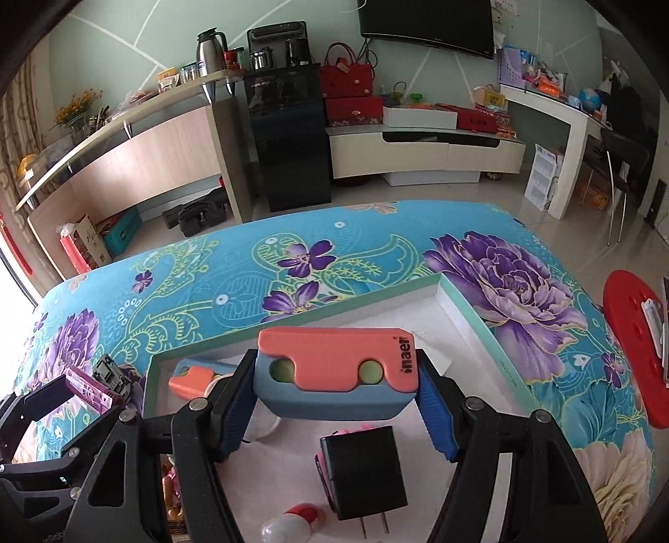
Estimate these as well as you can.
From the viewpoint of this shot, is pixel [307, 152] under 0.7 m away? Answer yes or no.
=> No
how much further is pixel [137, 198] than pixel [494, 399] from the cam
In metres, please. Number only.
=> 0.97
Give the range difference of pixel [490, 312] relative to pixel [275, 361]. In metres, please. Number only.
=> 0.12
